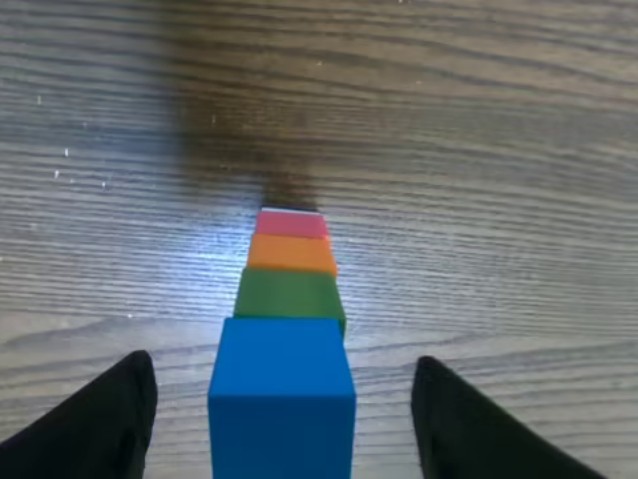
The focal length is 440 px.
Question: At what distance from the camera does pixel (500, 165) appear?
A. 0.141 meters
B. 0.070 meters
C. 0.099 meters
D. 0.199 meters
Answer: D

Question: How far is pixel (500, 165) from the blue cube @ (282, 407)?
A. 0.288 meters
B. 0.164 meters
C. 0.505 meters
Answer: B

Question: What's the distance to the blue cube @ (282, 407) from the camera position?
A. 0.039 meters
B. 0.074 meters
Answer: B

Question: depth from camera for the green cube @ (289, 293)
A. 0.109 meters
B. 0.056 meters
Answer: A

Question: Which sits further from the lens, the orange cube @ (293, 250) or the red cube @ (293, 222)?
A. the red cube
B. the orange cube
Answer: A

